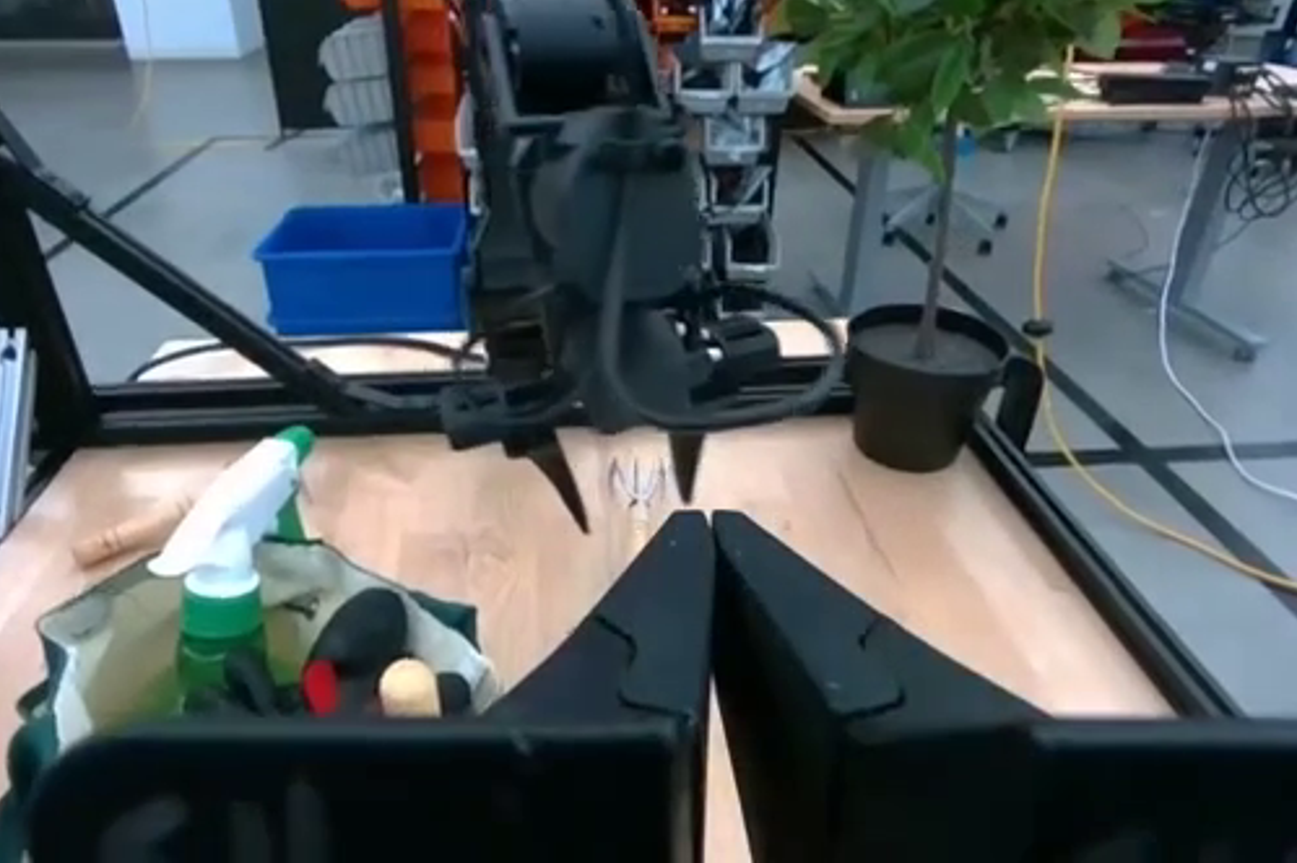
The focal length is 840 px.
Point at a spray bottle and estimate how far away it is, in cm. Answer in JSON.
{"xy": [248, 500], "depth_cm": 33.8}
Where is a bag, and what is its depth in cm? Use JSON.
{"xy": [110, 630], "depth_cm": 33.8}
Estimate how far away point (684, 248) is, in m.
0.349
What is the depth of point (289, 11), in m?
4.448
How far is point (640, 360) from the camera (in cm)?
37.3
